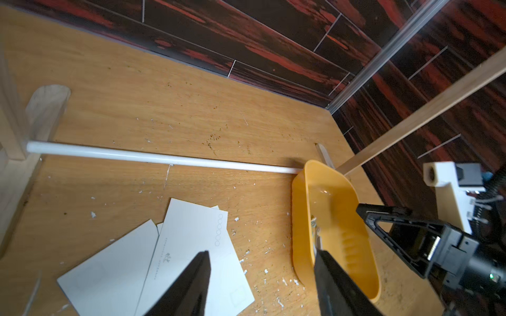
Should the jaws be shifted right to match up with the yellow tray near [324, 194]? yep
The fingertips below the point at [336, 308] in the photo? Nope.
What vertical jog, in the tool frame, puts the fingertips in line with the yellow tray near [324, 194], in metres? Move 0.190 metres down.
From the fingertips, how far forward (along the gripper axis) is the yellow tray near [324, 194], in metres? 0.304 metres from the fingertips.
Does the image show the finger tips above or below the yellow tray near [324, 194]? In the image, the finger tips are below the yellow tray near [324, 194].
